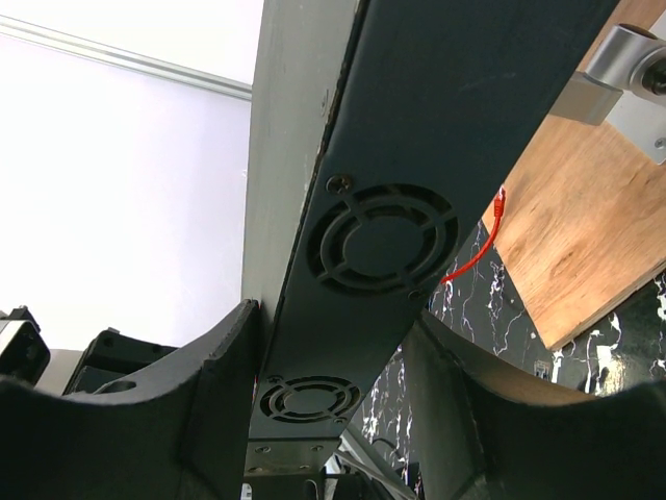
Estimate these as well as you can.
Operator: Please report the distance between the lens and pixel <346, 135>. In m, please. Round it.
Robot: 0.07 m
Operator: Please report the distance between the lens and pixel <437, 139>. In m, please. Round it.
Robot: 0.08 m
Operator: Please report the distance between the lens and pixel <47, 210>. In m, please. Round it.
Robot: 0.84 m
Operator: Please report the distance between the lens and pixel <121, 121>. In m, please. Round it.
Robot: 0.88 m
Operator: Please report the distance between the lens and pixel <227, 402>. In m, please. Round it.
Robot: 0.10 m
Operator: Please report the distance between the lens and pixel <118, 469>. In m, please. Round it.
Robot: 0.06 m
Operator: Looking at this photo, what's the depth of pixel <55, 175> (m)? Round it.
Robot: 0.84 m
